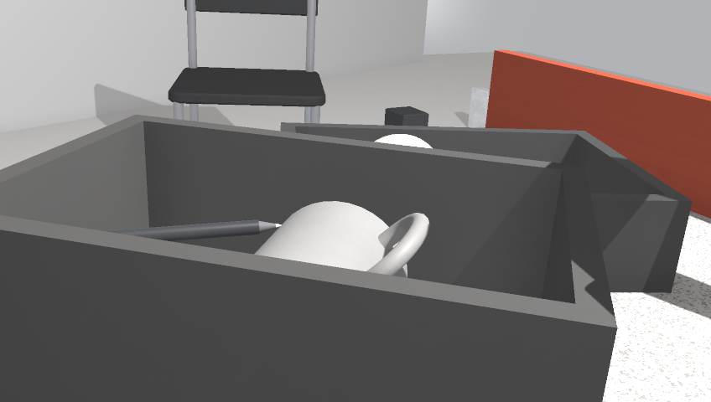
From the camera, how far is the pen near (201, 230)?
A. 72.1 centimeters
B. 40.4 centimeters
B
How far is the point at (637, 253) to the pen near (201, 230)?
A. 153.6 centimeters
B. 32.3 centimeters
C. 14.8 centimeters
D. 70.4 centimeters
B
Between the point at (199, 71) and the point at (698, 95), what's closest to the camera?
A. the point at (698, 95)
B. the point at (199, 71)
A
